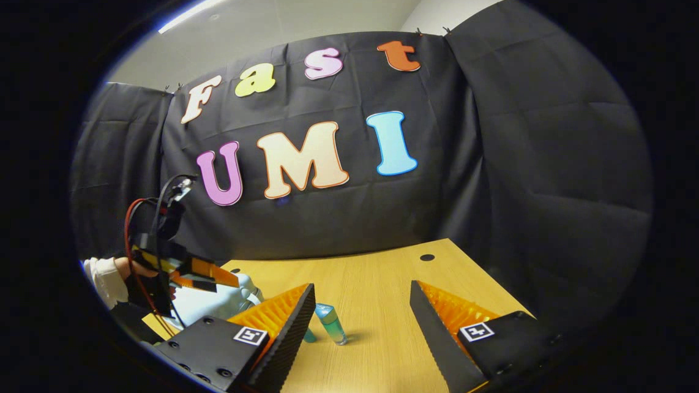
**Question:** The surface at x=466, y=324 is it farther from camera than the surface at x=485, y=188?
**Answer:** No.

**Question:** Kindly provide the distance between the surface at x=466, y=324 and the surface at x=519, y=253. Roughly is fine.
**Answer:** Taking depth into account, the surface at x=466, y=324 and the surface at x=519, y=253 are 835 millimetres apart.

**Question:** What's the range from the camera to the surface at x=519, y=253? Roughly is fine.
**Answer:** As far as I can tell, the surface at x=519, y=253 is 558 millimetres from the camera.

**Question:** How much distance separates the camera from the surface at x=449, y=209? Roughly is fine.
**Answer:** Measured from the camera, the surface at x=449, y=209 is 775 millimetres away.

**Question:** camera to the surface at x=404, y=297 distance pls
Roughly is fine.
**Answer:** The surface at x=404, y=297 sits 455 millimetres from the camera.

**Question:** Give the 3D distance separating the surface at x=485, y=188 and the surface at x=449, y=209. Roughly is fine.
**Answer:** A straight line from the surface at x=485, y=188 to the surface at x=449, y=209 would be 207 millimetres long.

